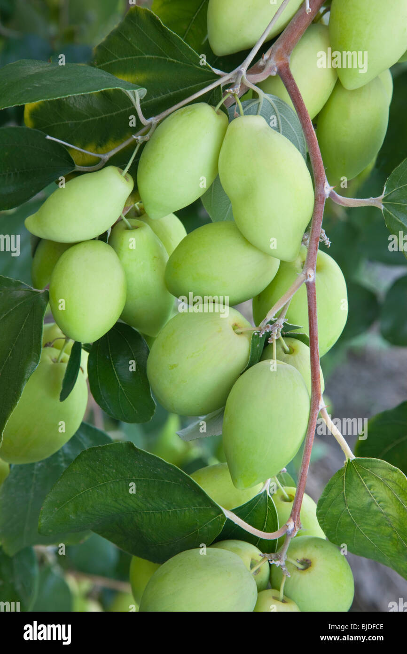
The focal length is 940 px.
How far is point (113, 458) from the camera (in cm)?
31.6
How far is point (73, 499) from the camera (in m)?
0.321
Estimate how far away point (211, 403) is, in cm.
32.3
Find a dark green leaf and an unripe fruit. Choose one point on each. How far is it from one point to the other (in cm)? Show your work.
Dark green leaf: pixel (131, 502), depth ~ 32.4 cm
Unripe fruit: pixel (266, 186), depth ~ 30.4 cm
Gap across the image ~ 11.5 cm
Depth gap = 32.4 - 30.4 = 2.0 cm
Total distance = sqrt(gap across the image**2 + depth gap**2) = sqrt(11.5**2 + 2.0**2) = 11.7 cm
